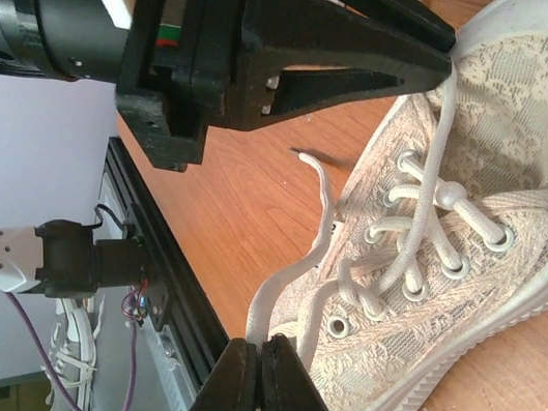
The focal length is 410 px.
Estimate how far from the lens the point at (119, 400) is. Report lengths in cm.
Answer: 63.1 centimeters.
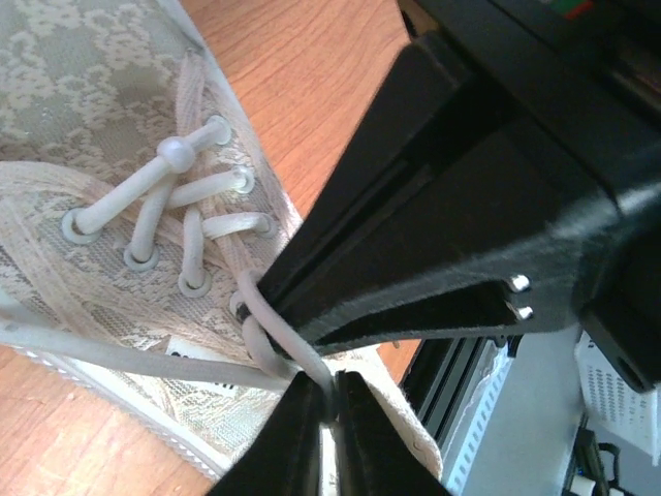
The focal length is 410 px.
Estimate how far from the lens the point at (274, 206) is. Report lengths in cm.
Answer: 13.2 centimeters.
